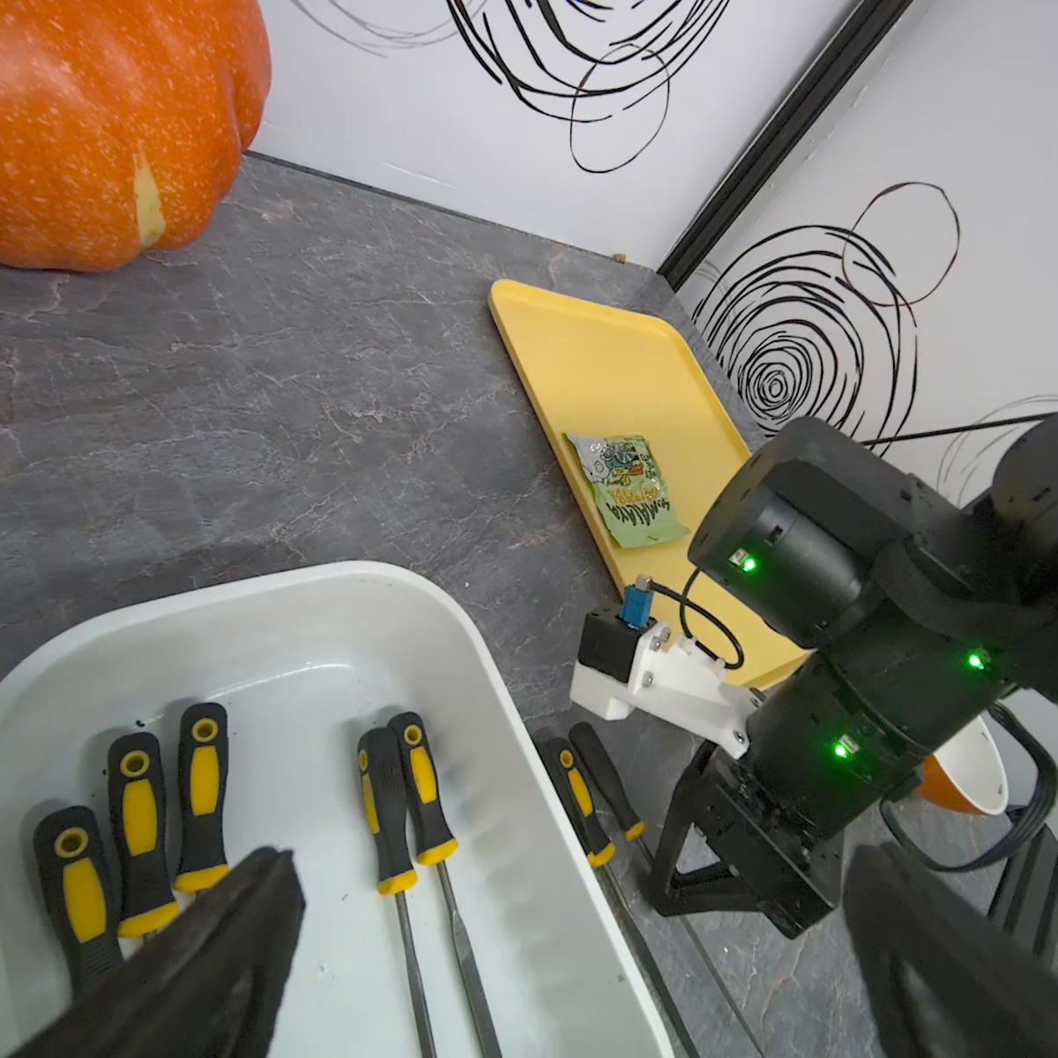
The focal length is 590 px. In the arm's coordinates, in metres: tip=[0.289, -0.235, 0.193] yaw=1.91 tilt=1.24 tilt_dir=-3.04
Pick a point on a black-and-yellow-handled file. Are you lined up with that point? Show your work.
Black-and-yellow-handled file: at (204, 743)
Where the gripper would land if lowered straight down: (282, 978)
Error right in the picture ≈ -0.052 m
Error up in the picture ≈ 0.064 m
Picture right, in the arm's axes = (cos(yaw), sin(yaw)) = (cos(1.91), sin(1.91)) = (-0.333, 0.943)
Picture up, in the arm's axes = (-sin(yaw), cos(yaw)) = (-0.943, -0.333)
Move = error right · picture right + error up · picture up = -0.052 · (-0.333, 0.943) + 0.064 · (-0.943, -0.333) = (-0.043, -0.070) m
Goal = tip + move = (0.289, -0.235) + (-0.043, -0.070) = (0.246, -0.305) m
Length of the move = √((-0.043)² + (-0.070)²) = 0.082 m
Lined up (within 0.02 m)? 0.082 ≥ 0.02, so no
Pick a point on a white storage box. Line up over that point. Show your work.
White storage box: at (322, 648)
Where the gripper would land if lowered straight down: (282, 978)
Error right in the picture ≈ -0.020 m, ignoring height (the point only appears right of the landing spot because of the viewpoint)
Error up in the picture ≈ 0.113 m
Picture right, in the arm's axes = (cos(yaw), sin(yaw)) = (cos(1.91), sin(1.91)) = (-0.333, 0.943)
Picture up, in the arm's axes = (-sin(yaw), cos(yaw)) = (-0.943, -0.333)
Move = error right · picture right + error up · picture up = -0.020 · (-0.333, 0.943) + 0.113 · (-0.943, -0.333) = (-0.100, -0.056) m
Goal = tip + move = (0.289, -0.235) + (-0.100, -0.056) = (0.189, -0.291) m
Length of the move = √((-0.100)² + (-0.056)²) = 0.115 m
Already lined up (within 0.02 m)? 0.115 ≥ 0.02, so no
